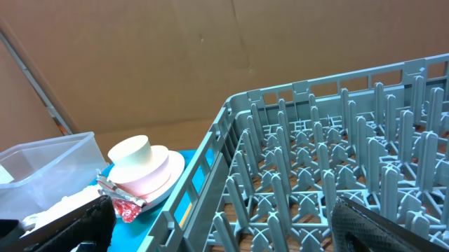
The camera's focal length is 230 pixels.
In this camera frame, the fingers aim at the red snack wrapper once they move down.
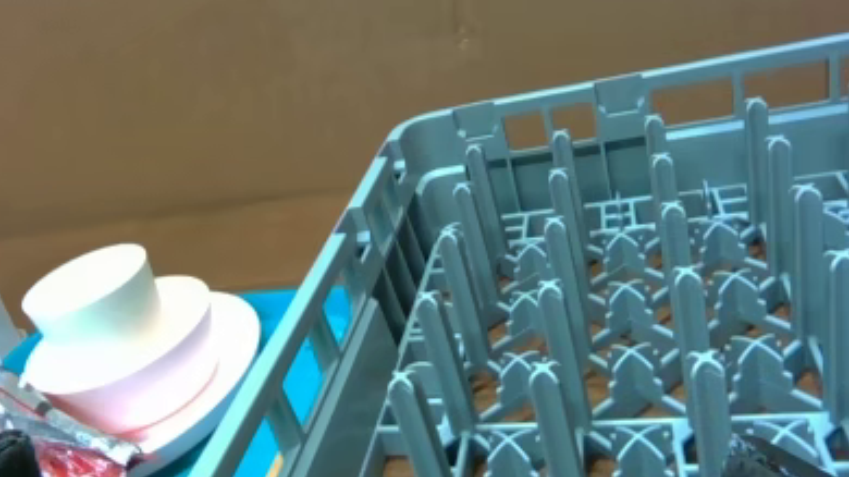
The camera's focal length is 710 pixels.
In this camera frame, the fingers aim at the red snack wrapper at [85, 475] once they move down.
